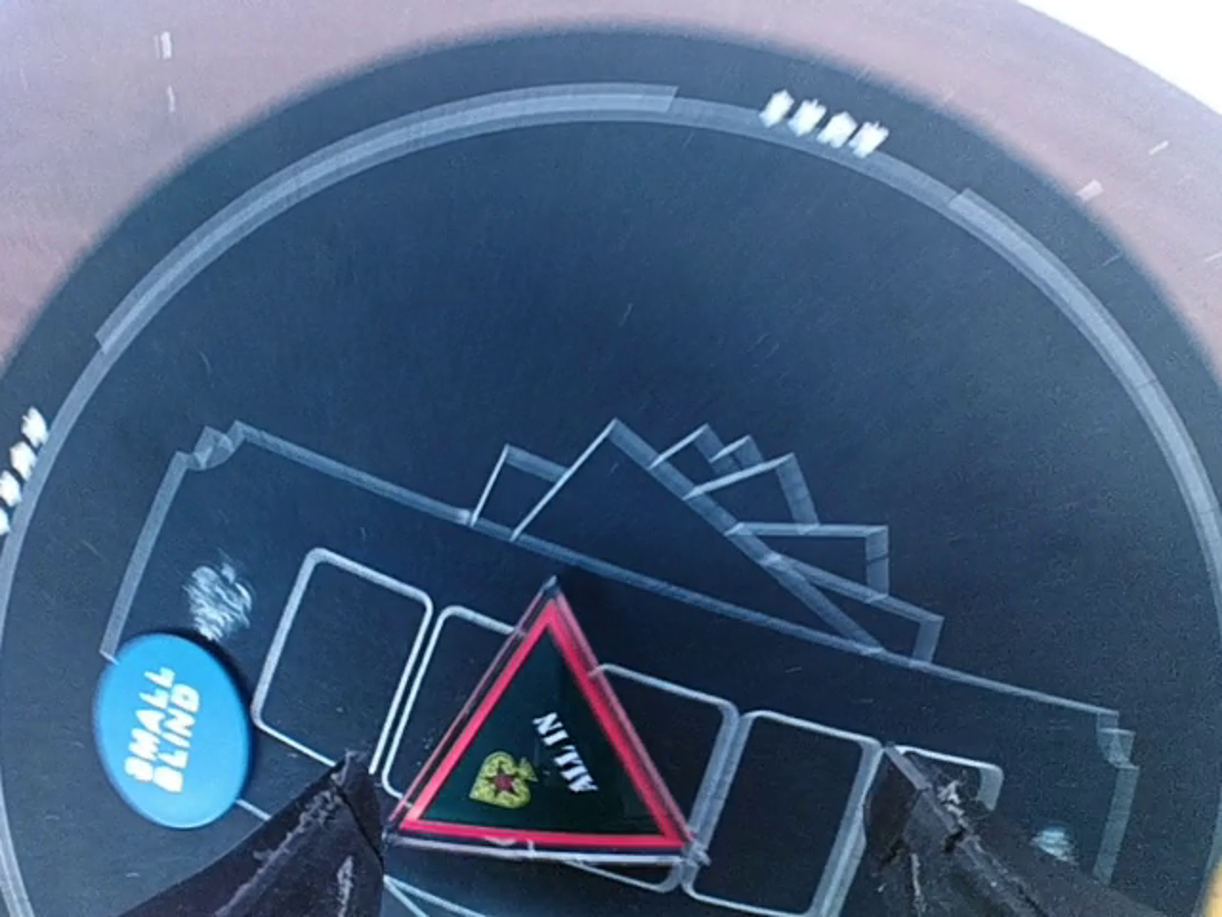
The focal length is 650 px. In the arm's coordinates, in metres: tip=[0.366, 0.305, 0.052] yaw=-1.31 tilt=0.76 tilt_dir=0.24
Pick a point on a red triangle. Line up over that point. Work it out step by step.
Red triangle: pixel (655, 835)
Spot straight below the gripper: (628, 769)
Gap right in the image ≈ 0.005 m
Gap up in the image ≈ -0.016 m
Image right, in the arm's axes = (cos(yaw), sin(yaw)) = (cos(-1.31), sin(-1.31)) = (0.258, -0.966)
Image up, in the arm's axes = (-sin(yaw), cos(yaw)) = (0.966, 0.258)
Move = gap right × image right + gap up × image up = 0.005 × (0.258, -0.966) + (-0.016) × (0.966, 0.258) = (-0.014, -0.009) m
New position = tip + move = (0.366, 0.305) + (-0.014, -0.009) = (0.352, 0.296) m
Length of the move = √((-0.014)² + (-0.009)²) = 0.017 m
Lined up before the move (within 0.02 m)? 0.017 < 0.02, so yes
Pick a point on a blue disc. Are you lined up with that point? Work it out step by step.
Blue disc: pixel (172, 726)
Spot straight below the gripper: (628, 769)
Gap right in the image ≈ -0.112 m
Gap up in the image ≈ 0.001 m
Image right, in the arm's axes = (cos(yaw), sin(yaw)) = (cos(-1.31), sin(-1.31)) = (0.258, -0.966)
Image up, in the arm's axes = (-sin(yaw), cos(yaw)) = (0.966, 0.258)
Move = gap right × image right + gap up × image up = -0.112 × (0.258, -0.966) + 0.001 × (0.966, 0.258) = (-0.028, 0.108) m
New position = tip + move = (0.366, 0.305) + (-0.028, 0.108) = (0.338, 0.413) m
Length of the move = √((-0.028)² + 0.108²) = 0.112 m
Lined up (within 0.02 m)? 0.112 ≥ 0.02, so no
